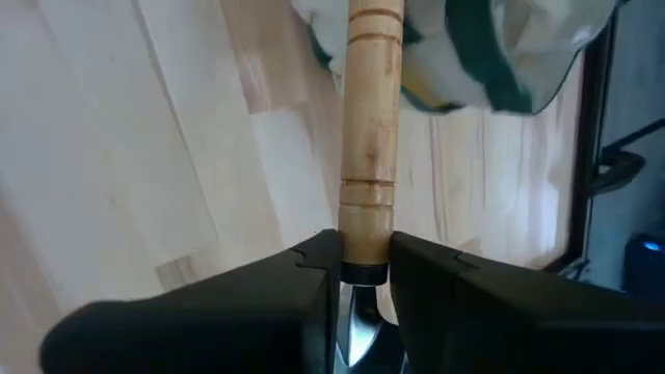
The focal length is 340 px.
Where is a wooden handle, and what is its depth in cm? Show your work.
Pixel: (372, 73)
Endpoints: (343, 130), (396, 133)
Apparent span = sqrt((396 - 343)^2 + (133 - 130)^2) = 53 px
Actual span: about 1.6 cm
Distance = focal length * actual span / apparent span = 340 * 1.6 / 53 = 10.3 cm
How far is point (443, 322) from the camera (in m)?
0.06
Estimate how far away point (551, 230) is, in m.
0.45
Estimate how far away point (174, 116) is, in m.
0.20
